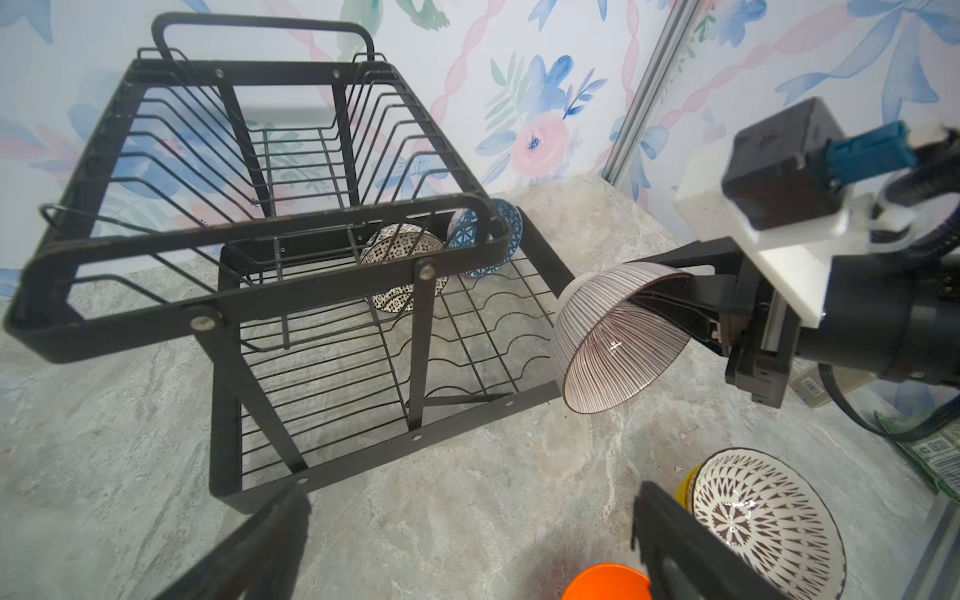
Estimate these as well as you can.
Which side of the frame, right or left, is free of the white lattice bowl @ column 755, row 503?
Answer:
left
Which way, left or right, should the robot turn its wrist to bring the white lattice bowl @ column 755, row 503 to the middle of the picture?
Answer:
right
